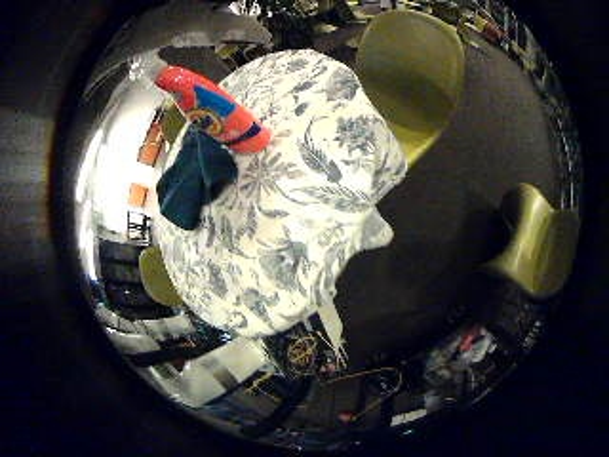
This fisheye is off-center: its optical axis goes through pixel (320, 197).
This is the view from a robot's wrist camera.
How much farther the point at column 275, row 132 is than the point at column 206, row 119 from the camera: 10.8 centimeters.
Measured point to point, the point at column 309, row 174 and the point at column 415, row 273 are 97.0 centimeters apart.
The scene depth at the point at column 394, row 225 is 84.6 centimeters.
From the lens, the point at column 415, row 273 is about 73.3 centimeters away.
